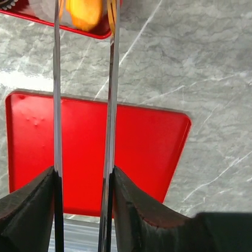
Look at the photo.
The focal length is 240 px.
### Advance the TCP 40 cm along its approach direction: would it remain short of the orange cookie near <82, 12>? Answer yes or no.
no

